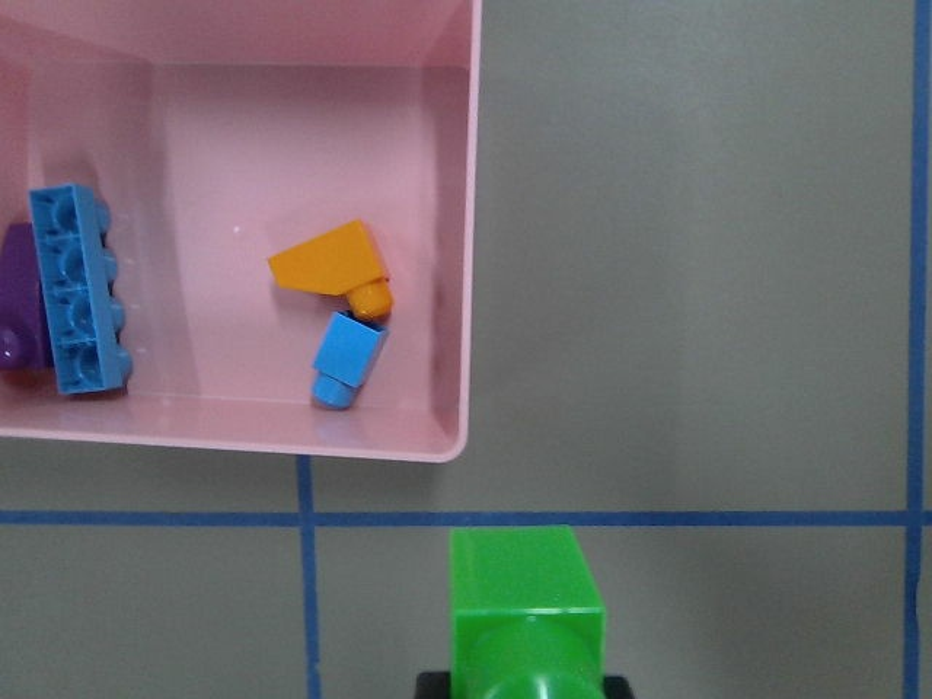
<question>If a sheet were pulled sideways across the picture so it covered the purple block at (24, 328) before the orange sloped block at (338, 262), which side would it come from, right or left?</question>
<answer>Left.</answer>
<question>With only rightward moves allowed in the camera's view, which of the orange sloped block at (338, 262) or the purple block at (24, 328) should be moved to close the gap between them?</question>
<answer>The purple block.</answer>
